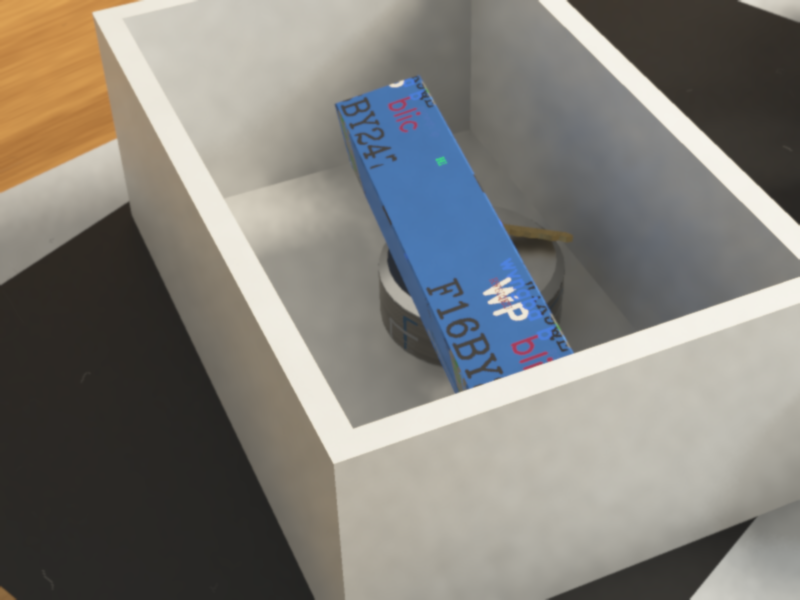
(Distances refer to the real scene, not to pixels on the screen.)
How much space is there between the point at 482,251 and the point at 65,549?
0.681ft

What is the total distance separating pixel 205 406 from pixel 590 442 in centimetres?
20.3

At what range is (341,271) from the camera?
683 millimetres

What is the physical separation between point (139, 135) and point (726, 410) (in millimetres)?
281

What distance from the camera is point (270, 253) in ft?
2.28

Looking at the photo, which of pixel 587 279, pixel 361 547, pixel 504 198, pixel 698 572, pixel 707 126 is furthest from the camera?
pixel 707 126

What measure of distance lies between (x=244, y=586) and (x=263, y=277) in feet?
0.43

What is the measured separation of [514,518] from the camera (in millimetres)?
499

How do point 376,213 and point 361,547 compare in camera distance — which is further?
point 376,213

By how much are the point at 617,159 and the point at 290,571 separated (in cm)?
22.7

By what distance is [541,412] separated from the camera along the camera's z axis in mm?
466

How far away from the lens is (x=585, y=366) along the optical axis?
0.47 metres

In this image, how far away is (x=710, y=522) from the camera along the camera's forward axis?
55.8 cm

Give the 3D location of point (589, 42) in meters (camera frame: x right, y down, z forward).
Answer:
(0.083, -0.113, 0.614)

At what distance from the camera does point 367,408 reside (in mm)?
615

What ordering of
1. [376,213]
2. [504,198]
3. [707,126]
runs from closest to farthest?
1. [376,213]
2. [504,198]
3. [707,126]

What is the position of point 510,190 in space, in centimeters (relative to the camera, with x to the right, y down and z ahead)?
(5.7, -5.7, 72.7)

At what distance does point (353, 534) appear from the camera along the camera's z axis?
46.6 cm

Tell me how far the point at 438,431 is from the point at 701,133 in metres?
0.19

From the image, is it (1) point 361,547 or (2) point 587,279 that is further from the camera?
(2) point 587,279

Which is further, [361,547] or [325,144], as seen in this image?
[325,144]

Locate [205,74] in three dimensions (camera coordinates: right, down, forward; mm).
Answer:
(-94, -109, 675)

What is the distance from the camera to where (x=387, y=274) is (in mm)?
629
